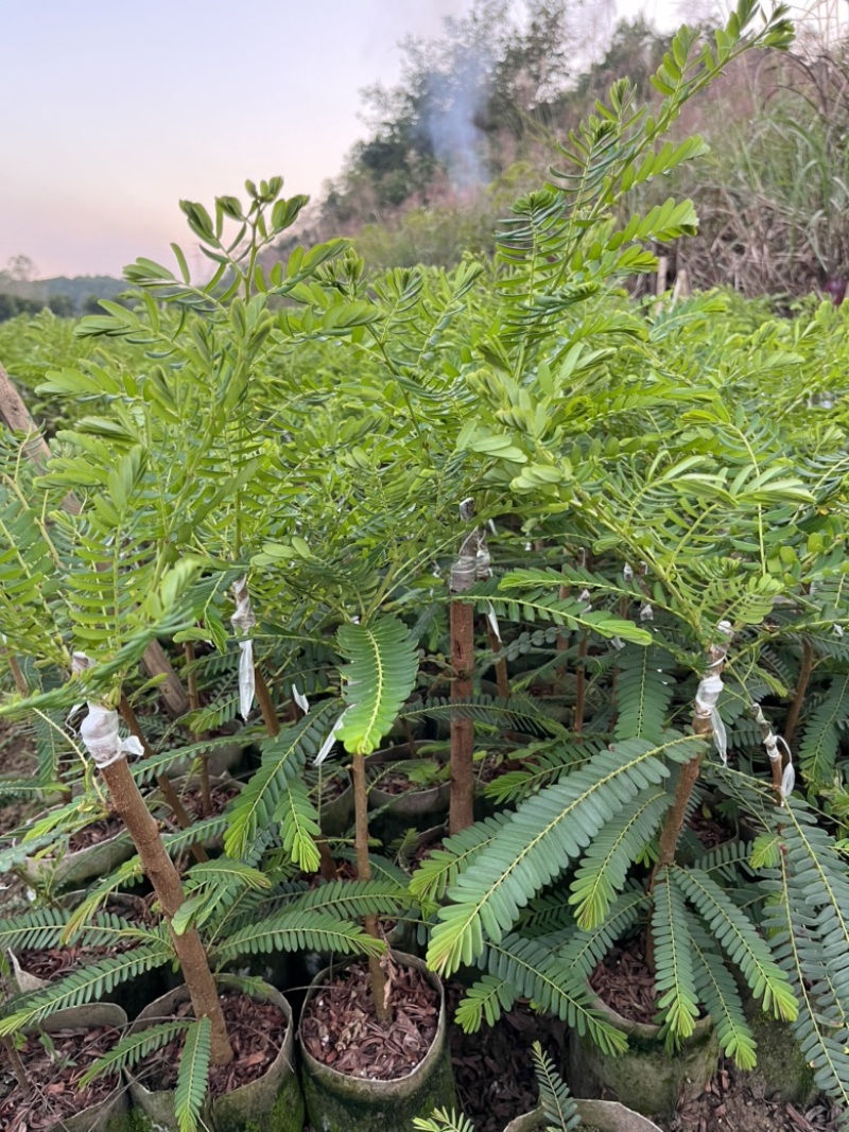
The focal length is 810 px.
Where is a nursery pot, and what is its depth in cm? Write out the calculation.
Location: (643, 1065)
Edges: (570, 1065), (716, 1064)
Apparent span = √((716 − 570)² + (1065 − 1064)²) = 146 px
Physical span ≈ 13.1 cm
Distance from the camera = focal length × physical span ÷ apparent span = 810 × 13.1 ÷ 146 = 72.7 cm
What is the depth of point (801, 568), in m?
0.56
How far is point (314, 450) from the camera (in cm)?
58.3
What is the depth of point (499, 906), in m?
0.48
